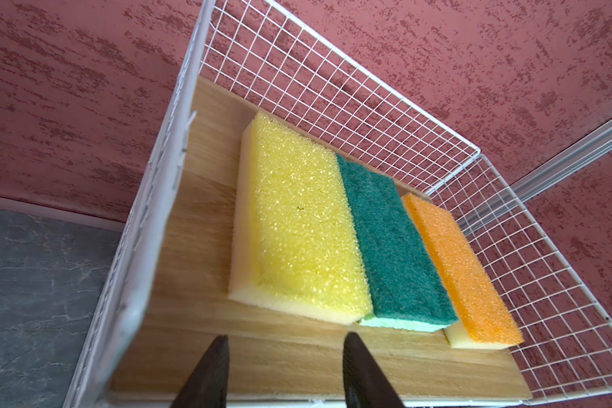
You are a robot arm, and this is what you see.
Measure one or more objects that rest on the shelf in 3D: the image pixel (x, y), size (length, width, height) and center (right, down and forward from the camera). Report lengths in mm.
- yellow sponge: [296, 250]; [108, 69, 22]; [-7, 4, 164] mm

